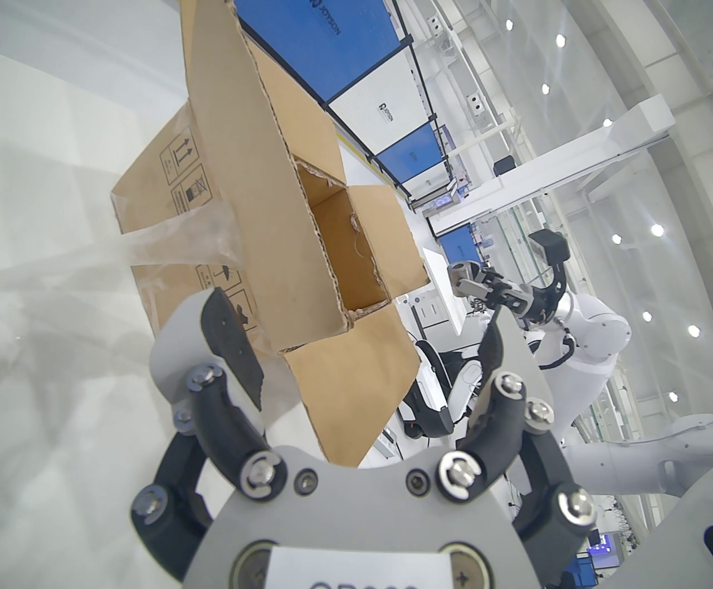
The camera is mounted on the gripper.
Q: Check whether the distance from the camera to the spot at pixel (209, 48) is below 0.09 metres. True or false?
A: false
Q: Give the depth of the spot at pixel (417, 102) relative to the camera. Answer in a sentence.
A: The spot at pixel (417, 102) appears at a camera distance of 3.23 metres.
Q: Estimate depth: the spot at pixel (277, 45). Answer in a sentence.
A: The depth of the spot at pixel (277, 45) is 2.04 metres.
Q: Estimate the real-world distance between the spot at pixel (615, 114) and the spot at pixel (439, 87). Answer in a sentence.
A: As the crow flies, the spot at pixel (615, 114) to the spot at pixel (439, 87) is 3.24 metres.
Q: Estimate how far the spot at pixel (209, 48) lies from the spot at pixel (417, 102) in the physical scene. Answer in a sentence.
A: The straight-line distance between the spot at pixel (417, 102) and the spot at pixel (209, 48) is 3.88 metres.
Q: Between the spot at pixel (547, 482) and the spot at pixel (439, 87), which is further from where the shot was taken? Answer in a sentence.
A: Of the spot at pixel (439, 87) and the spot at pixel (547, 482), the more remote from the camera is the spot at pixel (439, 87).
